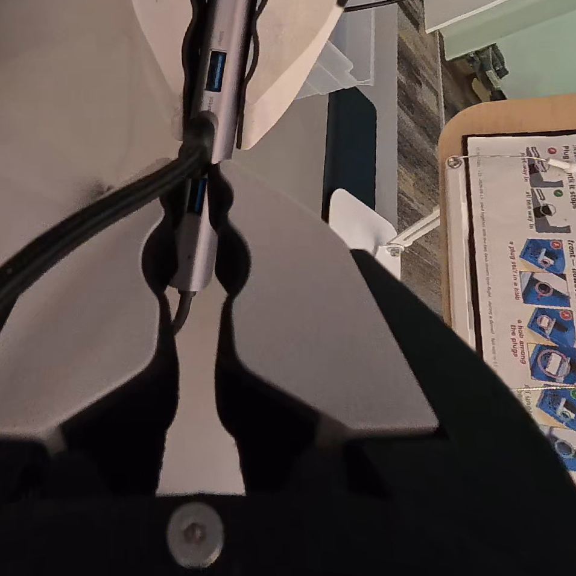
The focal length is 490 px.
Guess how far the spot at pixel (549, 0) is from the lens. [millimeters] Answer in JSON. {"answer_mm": 3110}
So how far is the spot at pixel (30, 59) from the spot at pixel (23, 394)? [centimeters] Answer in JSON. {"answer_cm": 29.1}
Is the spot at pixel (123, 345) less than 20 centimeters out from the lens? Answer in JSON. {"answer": true}
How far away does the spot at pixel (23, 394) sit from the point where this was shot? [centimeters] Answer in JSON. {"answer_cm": 6.7}
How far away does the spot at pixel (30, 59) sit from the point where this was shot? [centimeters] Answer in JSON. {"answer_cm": 27.1}
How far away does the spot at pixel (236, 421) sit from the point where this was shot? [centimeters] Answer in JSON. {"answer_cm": 7.9}
